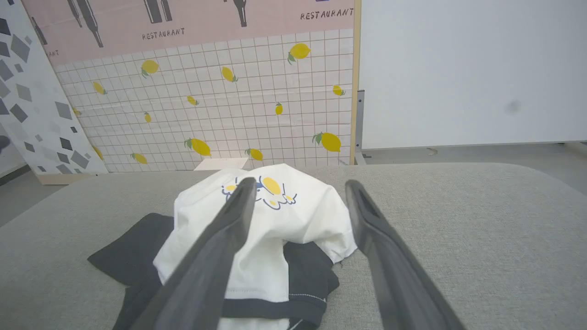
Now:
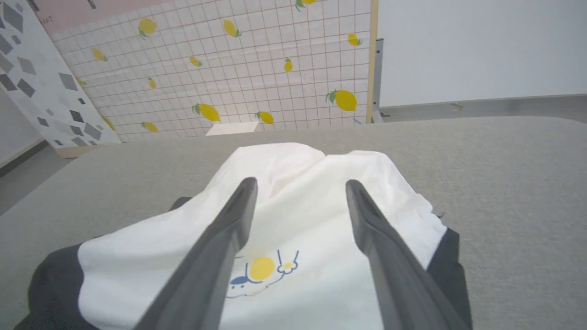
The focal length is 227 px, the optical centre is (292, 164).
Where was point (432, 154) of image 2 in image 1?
[403, 195]
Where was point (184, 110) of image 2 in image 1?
[176, 144]
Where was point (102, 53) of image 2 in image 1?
[103, 87]
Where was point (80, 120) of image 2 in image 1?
[69, 148]
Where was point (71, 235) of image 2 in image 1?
[59, 262]
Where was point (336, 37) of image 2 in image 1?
[323, 88]
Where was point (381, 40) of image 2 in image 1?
[362, 91]
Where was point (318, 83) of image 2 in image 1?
[306, 125]
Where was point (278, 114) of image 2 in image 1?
[267, 151]
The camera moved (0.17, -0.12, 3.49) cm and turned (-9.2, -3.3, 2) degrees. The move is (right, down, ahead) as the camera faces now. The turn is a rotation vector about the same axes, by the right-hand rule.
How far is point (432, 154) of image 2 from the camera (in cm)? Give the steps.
Same point in image 1: (403, 195)
Lens distortion: small
Without the rotation = (403, 195) rotated by (9.2, 3.3, -2) degrees = (419, 155)
Parallax in x = 419 - 432 = -13 px
Pixels from centre = 419 - 292 = 127 px
Depth = (focal length * move right - pixels from centre * move ahead) / parallax = (227 * 0.17 - 127 * 3.49) / (-13) = (38.59 - 443.23) / (-13) = -404.64 / (-13) = 31.1 cm
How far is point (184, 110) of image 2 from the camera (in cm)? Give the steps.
Same point in image 1: (176, 144)
Lens distortion: small
Without the rotation = (176, 144) rotated by (9.2, 3.3, -2) degrees = (188, 111)
Parallax in x = 188 - 184 = 4 px, too small to triangulate
Depth: about 101.3 cm
